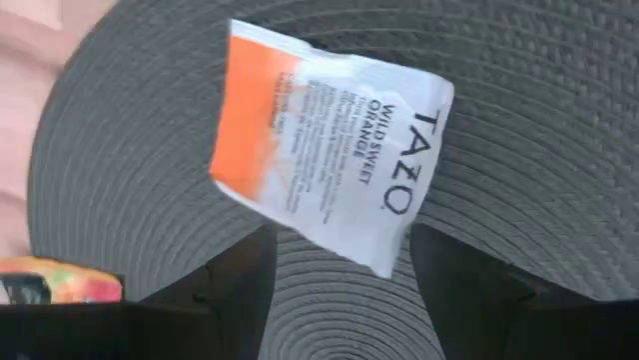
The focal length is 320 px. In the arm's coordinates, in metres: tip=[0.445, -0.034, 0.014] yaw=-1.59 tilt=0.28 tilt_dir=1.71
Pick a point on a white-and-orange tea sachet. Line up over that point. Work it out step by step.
White-and-orange tea sachet: at (329, 150)
Spot straight below the gripper: (350, 230)
Offset right in the image ≈ -0.008 m
Offset up in the image ≈ 0.028 m
Image right, in the arm's axes = (cos(yaw), sin(yaw)) = (cos(-1.59), sin(-1.59)) = (-0.019, -1.000)
Image up, in the arm's axes = (-sin(yaw), cos(yaw)) = (1.000, -0.019)
Move = offset right · image right + offset up · image up = -0.008 · (-0.019, -1.000) + 0.028 · (1.000, -0.019) = (0.028, 0.007) m
Target = tip + move = (0.445, -0.034) + (0.028, 0.007) = (0.473, -0.027) m
Length of the move = √(0.028² + 0.007²) = 0.029 m
Lined up before the move (within 0.02 m)? 0.029 ≥ 0.02, so no
